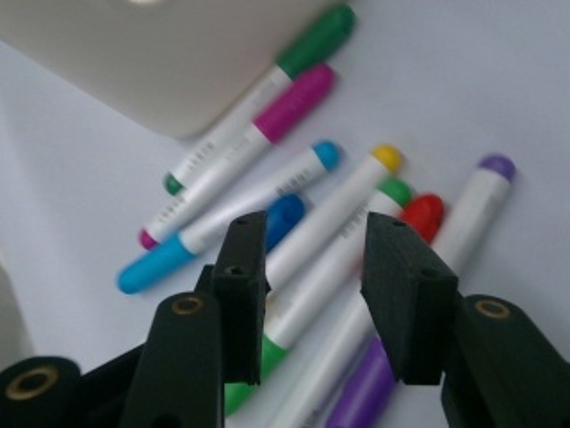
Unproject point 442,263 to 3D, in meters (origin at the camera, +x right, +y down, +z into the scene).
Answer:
(0.030, 0.009, 0.075)

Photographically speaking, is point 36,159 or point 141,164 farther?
point 36,159

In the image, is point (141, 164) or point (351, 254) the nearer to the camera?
point (351, 254)

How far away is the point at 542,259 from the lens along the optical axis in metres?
0.155

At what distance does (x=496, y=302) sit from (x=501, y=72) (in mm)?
146

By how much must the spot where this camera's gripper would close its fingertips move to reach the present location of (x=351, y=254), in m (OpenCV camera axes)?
(0.023, 0.011, 0.059)

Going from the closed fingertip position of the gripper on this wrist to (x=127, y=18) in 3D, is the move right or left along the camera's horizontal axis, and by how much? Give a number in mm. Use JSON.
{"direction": "left", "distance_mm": 64}

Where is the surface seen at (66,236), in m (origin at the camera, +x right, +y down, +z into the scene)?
(-0.141, 0.014, 0.246)

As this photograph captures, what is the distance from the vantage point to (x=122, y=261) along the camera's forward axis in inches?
8.90

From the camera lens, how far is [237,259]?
0.079 m

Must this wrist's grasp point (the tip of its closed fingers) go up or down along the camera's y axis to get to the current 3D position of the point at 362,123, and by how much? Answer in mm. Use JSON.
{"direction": "up", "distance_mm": 51}

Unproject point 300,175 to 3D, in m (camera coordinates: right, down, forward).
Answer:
(0.007, -0.019, 0.190)

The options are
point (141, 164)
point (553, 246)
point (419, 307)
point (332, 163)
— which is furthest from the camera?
point (141, 164)

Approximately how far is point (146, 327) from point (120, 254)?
0.156ft

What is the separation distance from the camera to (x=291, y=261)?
179 mm

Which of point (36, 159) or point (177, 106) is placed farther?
point (36, 159)

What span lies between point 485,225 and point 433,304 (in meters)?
0.109

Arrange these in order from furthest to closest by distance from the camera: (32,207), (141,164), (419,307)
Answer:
(32,207), (141,164), (419,307)

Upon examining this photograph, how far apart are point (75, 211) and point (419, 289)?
0.240m

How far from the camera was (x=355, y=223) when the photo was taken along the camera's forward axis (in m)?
0.175

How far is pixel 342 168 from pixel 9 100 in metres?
0.277

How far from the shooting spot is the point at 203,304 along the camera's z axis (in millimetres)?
68

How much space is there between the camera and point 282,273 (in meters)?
0.180

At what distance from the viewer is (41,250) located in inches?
9.87

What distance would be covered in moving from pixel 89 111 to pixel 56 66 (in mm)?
126

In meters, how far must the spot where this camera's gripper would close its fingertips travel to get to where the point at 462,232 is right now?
0.083

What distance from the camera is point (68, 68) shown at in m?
0.150
